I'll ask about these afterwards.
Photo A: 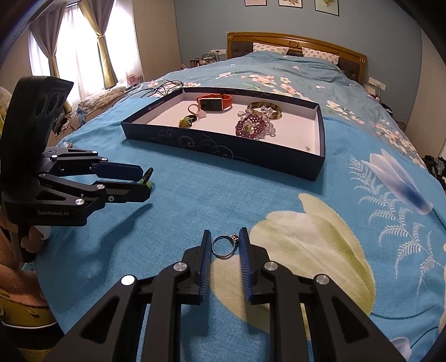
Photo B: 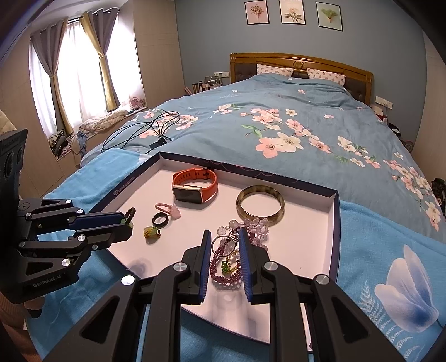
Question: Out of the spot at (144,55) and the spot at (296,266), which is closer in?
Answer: the spot at (296,266)

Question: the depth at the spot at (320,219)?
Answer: approx. 19.2 centimeters

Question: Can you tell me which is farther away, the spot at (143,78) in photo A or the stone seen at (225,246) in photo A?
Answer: the spot at (143,78) in photo A

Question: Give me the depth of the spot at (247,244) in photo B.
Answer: approx. 10.0 centimeters

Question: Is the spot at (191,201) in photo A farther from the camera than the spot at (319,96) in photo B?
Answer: no

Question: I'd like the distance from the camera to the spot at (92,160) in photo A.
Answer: approx. 14.1 centimeters

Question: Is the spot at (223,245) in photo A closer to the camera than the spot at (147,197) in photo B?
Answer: yes

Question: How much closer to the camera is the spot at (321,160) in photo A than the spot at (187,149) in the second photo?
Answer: 33.7 centimeters

